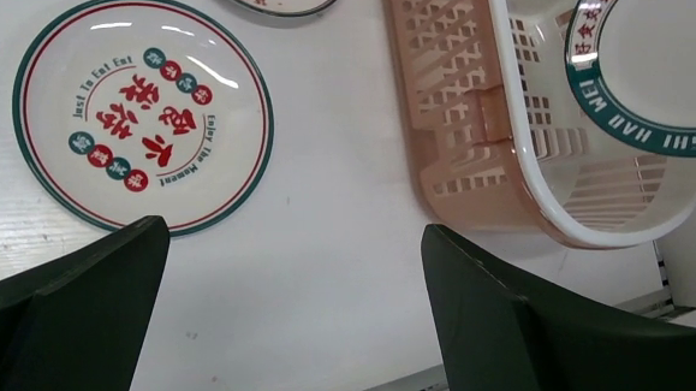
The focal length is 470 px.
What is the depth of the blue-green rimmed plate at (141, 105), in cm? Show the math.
True span ≈ 19.9 cm
Edges: (14, 102), (273, 125)
Span in pixels = √((273 - 14)² + (125 - 102)²) = 260 px
Depth = focal length · true span / span in pixels = 470 · 19.9 / 260 = 36.0 cm
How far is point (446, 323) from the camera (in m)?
0.123
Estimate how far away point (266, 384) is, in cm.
39.7
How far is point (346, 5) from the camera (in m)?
0.513
